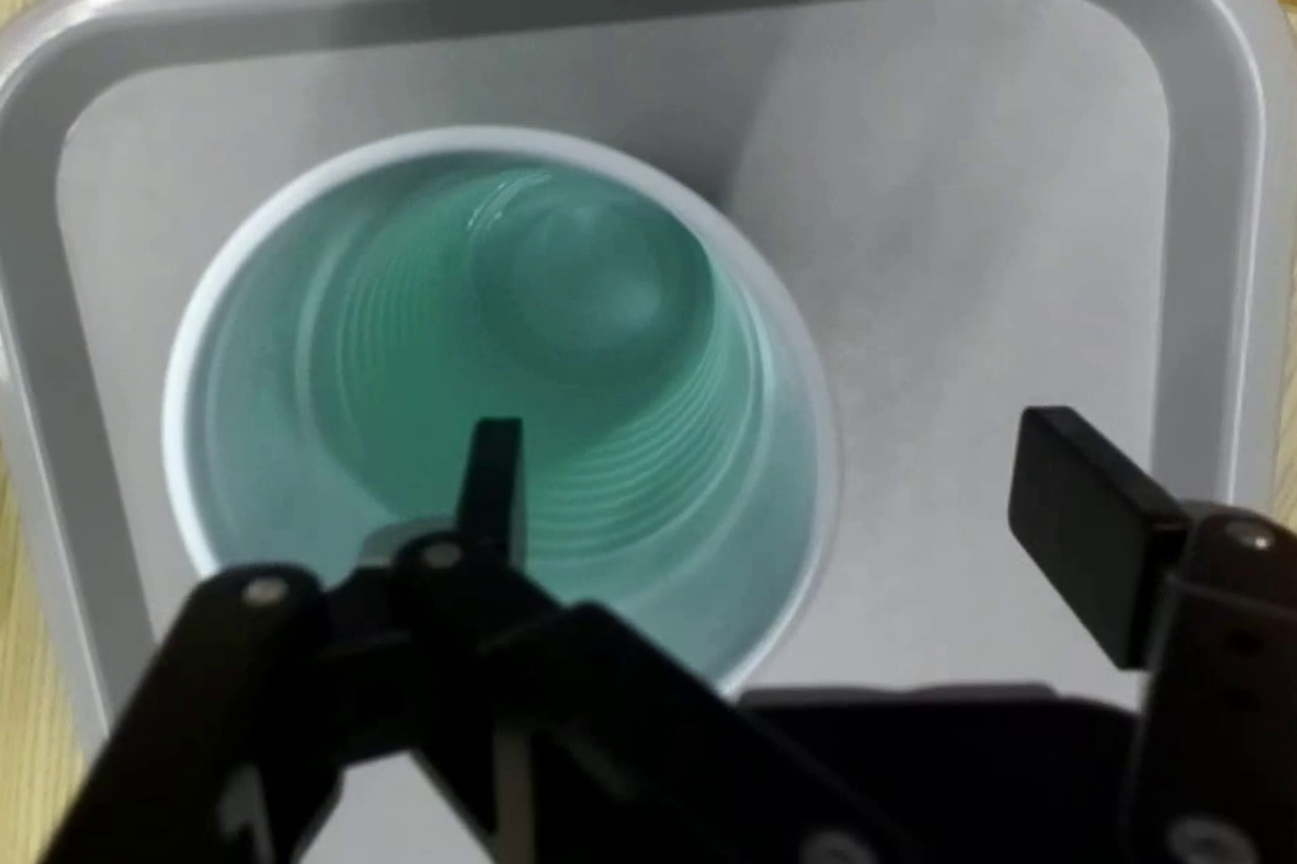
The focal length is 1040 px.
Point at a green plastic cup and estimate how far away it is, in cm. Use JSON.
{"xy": [484, 273], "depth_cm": 24.5}
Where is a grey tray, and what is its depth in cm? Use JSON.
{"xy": [960, 76], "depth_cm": 23.1}
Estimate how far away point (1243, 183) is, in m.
0.219
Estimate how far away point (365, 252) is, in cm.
17.8
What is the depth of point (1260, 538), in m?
0.115
